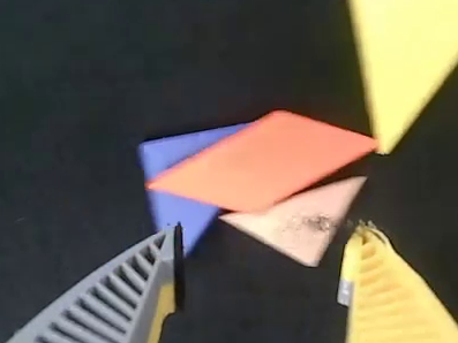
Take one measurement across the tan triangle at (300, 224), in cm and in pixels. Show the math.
Real size ≈ 2.4 cm
Opposite edges: (292, 196), (313, 266)
Size in pixels = √((313 − 292)² + (266 − 196)²) = 73 px
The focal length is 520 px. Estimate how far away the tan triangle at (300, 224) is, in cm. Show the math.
Depth = focal length × real size / size in pixels = 520 × 2.4 / 73 = 17.1 cm
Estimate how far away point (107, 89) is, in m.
0.187
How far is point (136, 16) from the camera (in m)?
0.183
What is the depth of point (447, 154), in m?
0.171
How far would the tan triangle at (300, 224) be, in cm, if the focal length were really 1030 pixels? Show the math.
Depth = focal length × real size / size in pixels = 1030 × 2.4 / 73 = 33.9 cm
